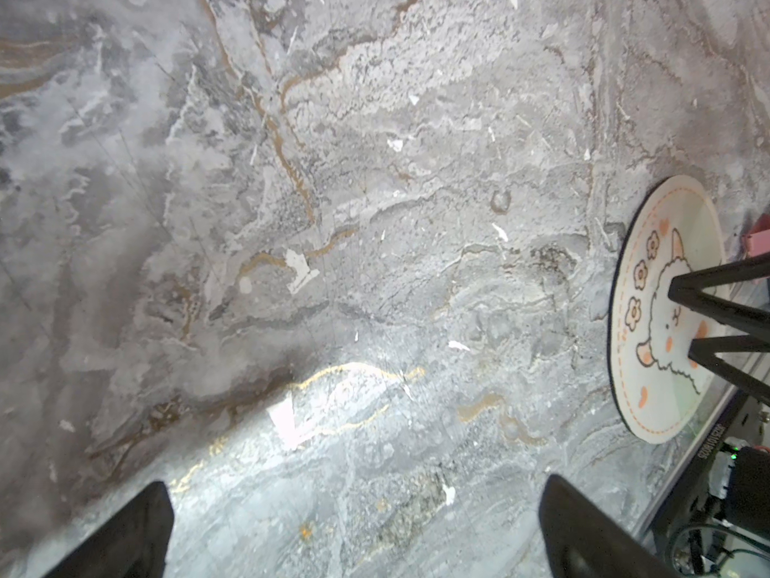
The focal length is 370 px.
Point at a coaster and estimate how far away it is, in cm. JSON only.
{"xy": [672, 245], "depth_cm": 26.0}
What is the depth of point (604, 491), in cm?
24.0
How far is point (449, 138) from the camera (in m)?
0.156
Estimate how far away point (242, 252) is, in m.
0.118
